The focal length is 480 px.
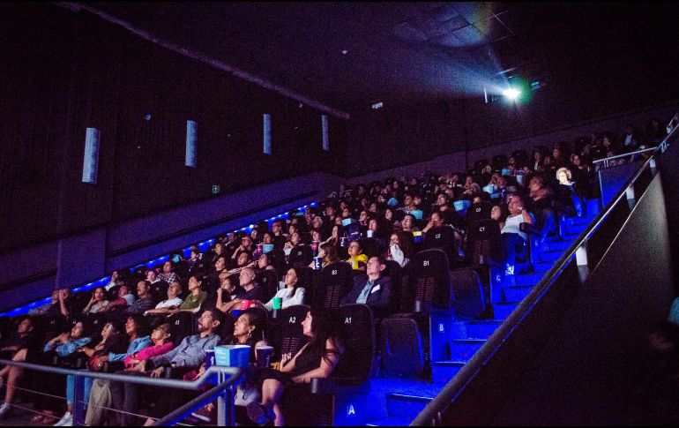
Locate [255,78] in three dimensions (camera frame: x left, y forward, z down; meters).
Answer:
(1.72, 9.80, -2.75)

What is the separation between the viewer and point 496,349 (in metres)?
1.84

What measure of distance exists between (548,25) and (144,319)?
7.45 meters

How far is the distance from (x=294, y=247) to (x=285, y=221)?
2684 mm

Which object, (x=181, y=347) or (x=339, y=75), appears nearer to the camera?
(x=181, y=347)

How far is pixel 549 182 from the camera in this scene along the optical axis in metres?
5.16

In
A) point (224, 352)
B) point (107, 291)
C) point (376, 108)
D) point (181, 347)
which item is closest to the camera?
point (224, 352)

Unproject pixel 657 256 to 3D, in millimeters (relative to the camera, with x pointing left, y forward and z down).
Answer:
(-2593, 3924, 345)

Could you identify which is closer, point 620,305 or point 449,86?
point 620,305

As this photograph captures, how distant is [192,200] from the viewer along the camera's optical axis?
8.52m

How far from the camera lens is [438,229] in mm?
4336

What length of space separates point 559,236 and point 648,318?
4.32 ft

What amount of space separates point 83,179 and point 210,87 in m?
3.01

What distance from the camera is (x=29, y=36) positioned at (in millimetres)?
6969

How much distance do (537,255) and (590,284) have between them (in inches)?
72.0

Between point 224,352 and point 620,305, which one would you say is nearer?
point 224,352

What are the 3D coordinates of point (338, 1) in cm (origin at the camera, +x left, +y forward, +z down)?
(2, 704, -311)

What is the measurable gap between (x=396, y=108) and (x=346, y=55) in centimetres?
278

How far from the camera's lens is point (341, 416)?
2422mm

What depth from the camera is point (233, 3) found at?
7121 mm

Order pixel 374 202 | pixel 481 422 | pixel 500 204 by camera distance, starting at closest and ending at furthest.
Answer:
pixel 481 422 < pixel 500 204 < pixel 374 202

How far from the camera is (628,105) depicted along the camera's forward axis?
7980mm

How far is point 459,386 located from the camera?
1.66 m
